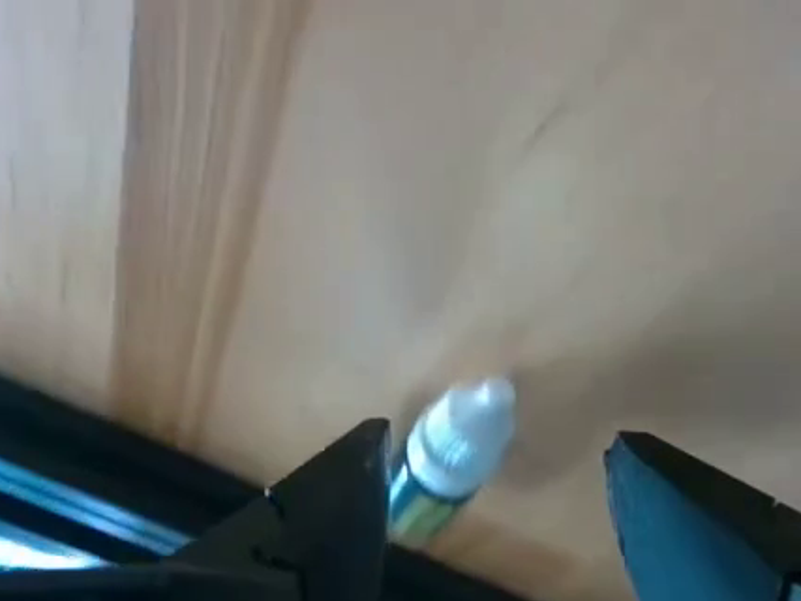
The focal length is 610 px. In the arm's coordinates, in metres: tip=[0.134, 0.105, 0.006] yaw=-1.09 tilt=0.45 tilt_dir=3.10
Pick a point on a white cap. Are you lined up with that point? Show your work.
White cap: pixel (464, 431)
Spot straight below the gripper: (518, 395)
Offset right in the image ≈ -0.010 m
Offset up in the image ≈ -0.007 m
Image right, in the arm's axes = (cos(yaw), sin(yaw)) = (cos(-1.09), sin(-1.09)) = (0.462, -0.887)
Image up, in the arm's axes = (-sin(yaw), cos(yaw)) = (0.887, 0.462)
Move = offset right × image right + offset up × image up = -0.010 × (0.462, -0.887) + (-0.007) × (0.887, 0.462) = (-0.011, 0.006) m
Target = tip + move = (0.134, 0.105) + (-0.011, 0.006) = (0.123, 0.111) m
Length of the move = √((-0.011)² + 0.006²) = 0.013 m
Lined up (within 0.02 m)? 0.013 < 0.02, so yes
